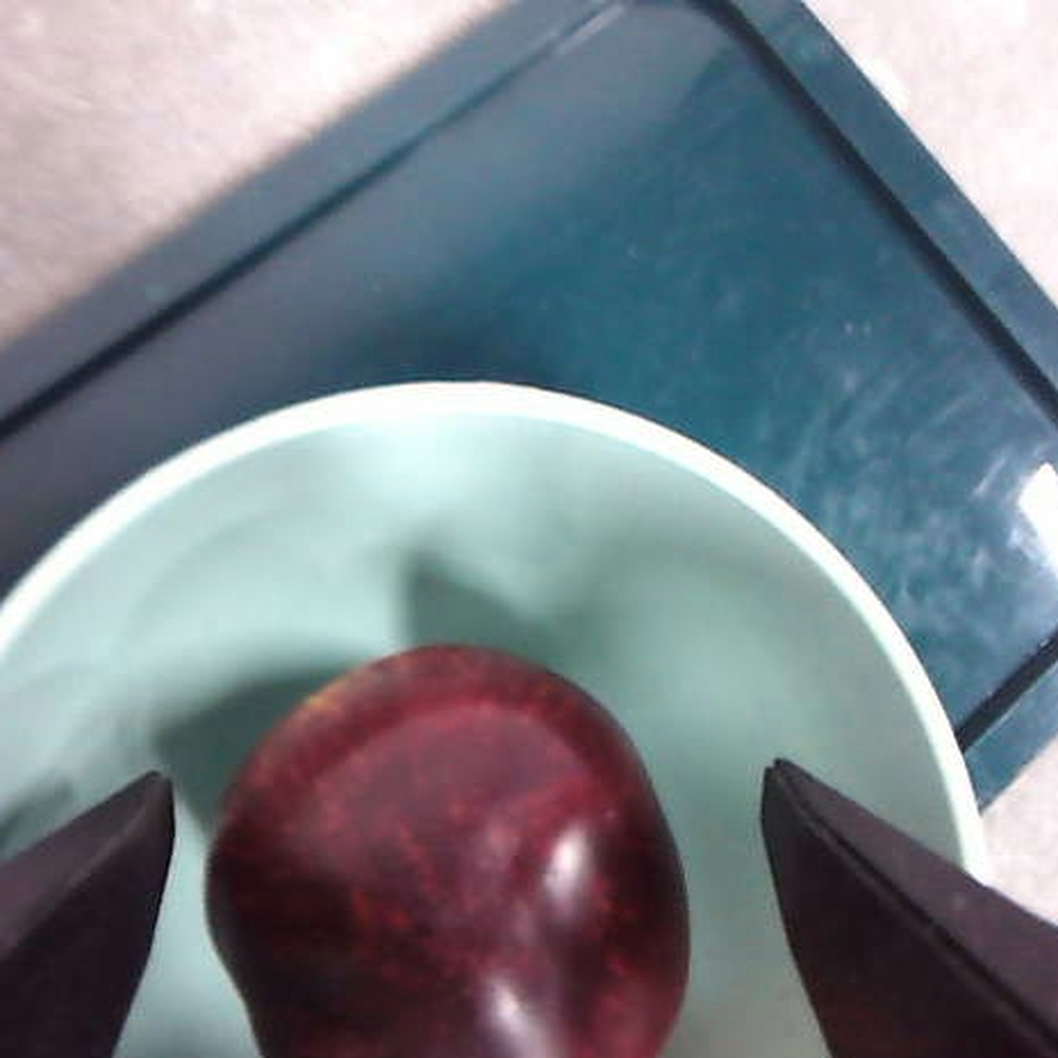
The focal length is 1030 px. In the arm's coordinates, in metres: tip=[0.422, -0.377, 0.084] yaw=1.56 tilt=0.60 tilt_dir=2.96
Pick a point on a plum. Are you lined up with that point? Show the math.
Plum: at (453, 874)
Going straight down, the gripper lands at: (480, 795)
Error right in the picture ≈ -0.004 m
Error up in the picture ≈ -0.008 m
Picture right, in the arm's axes = (cos(yaw), sin(yaw)) = (cos(1.56), sin(1.56)) = (0.011, 1.000)
Picture up, in the arm's axes = (-sin(yaw), cos(yaw)) = (-1.000, 0.011)
Move = error right × picture right + error up × picture up = -0.004 × (0.011, 1.000) + (-0.008) × (-1.000, 0.011) = (0.008, -0.004) m
Target = tip + move = (0.422, -0.377) + (0.008, -0.004) = (0.430, -0.381) m
Distance to move = √(0.008² + (-0.004)²) = 0.009 m
Lined up (within 0.02 m)? 0.009 < 0.02, so yes
